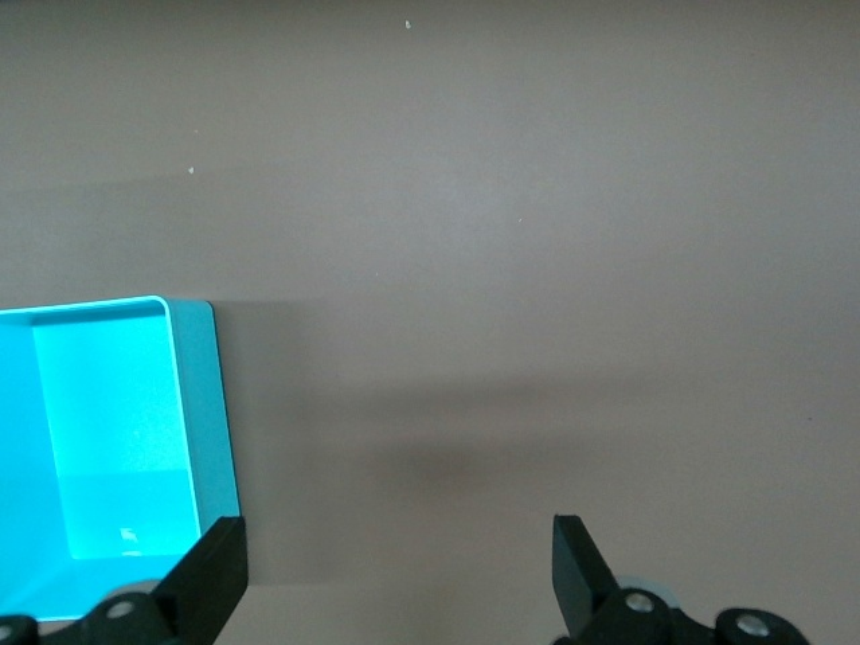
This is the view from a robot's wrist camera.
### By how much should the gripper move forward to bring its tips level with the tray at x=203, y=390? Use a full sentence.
Only counting the approach direction, the tray at x=203, y=390 is forward of the fingertip plane by 0.379 metres.

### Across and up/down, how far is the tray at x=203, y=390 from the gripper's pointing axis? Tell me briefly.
Go 0.233 metres to the left and 0.036 metres down.

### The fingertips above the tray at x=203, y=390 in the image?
No.

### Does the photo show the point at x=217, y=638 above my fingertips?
No.

